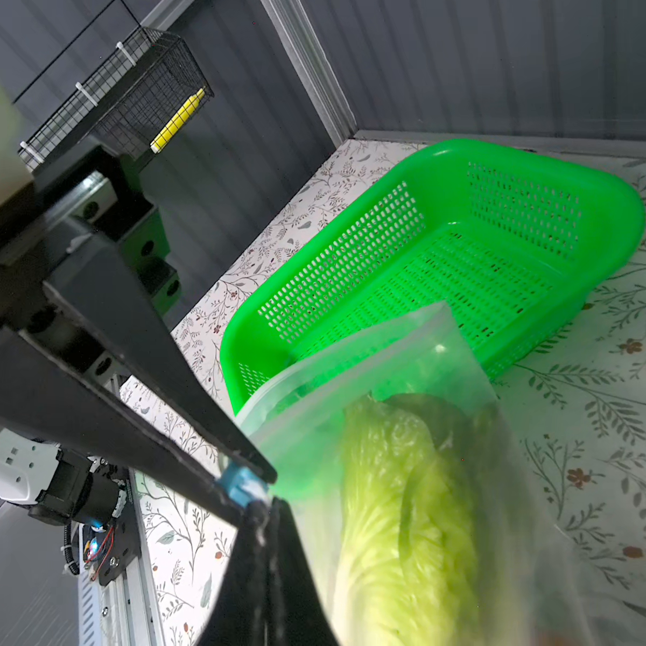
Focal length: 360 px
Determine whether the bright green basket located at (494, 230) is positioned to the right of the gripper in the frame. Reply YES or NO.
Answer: YES
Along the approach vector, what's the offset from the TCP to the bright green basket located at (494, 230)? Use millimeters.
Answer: That'd be 351 mm.
